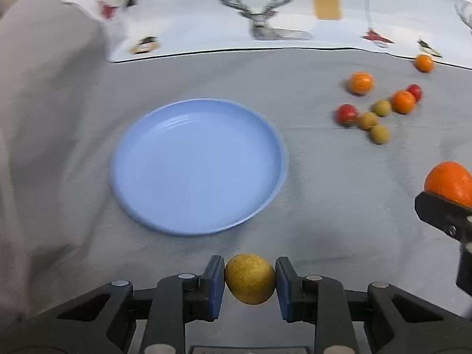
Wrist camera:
If a lid made to fit the orange at (x=448, y=179) were put over the light blue plate at (x=197, y=166), would it be too small? yes
In a left-right flipped copy of this picture, which side would the small yellow fruit at (x=250, y=277) be on relative to the orange at (x=448, y=179), right or left? right
If someone looked at this image through the back of the sheet, on which side of the small yellow fruit at (x=250, y=277) would they see the orange at (x=448, y=179), left or right? left
If someone viewed this photo upside down, would the orange at (x=448, y=179) look higher than the small yellow fruit at (x=250, y=277) to them? no
Would the light blue plate at (x=197, y=166) slide through a gap that the orange at (x=448, y=179) only barely fits through? no
